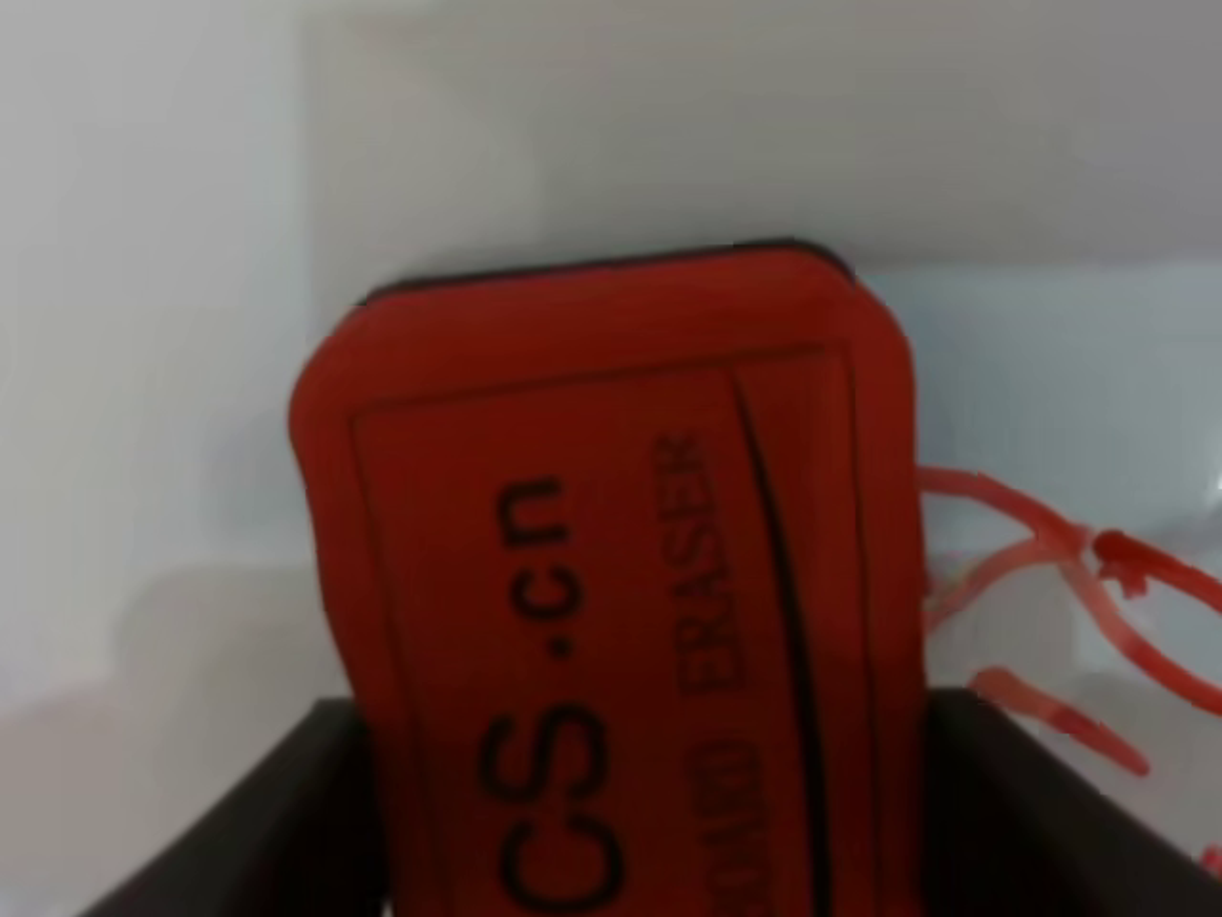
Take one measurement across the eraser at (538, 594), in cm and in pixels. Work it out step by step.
Physical size ≈ 5.6 cm
Edge pixels: (325, 604), (924, 576)
Size in pixels = √((924 - 325)² + (604 - 576)²) = 600 px
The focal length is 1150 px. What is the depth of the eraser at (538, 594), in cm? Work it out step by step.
Depth = focal length · physical size / size in pixels = 1150 · 5.6 / 600 = 10.7 cm
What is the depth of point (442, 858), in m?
0.112
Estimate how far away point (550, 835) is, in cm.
11.2
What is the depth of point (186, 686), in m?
0.144
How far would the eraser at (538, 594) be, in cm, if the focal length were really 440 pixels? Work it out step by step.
Depth = focal length · physical size / size in pixels = 440 · 5.6 / 600 = 4.1 cm
